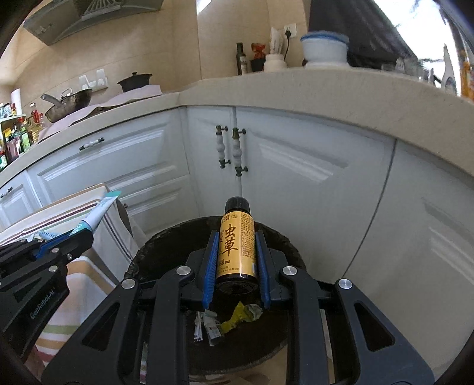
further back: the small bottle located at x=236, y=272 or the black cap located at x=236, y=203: black cap
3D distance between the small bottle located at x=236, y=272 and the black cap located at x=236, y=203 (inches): 2.2
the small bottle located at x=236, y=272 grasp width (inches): 0.8
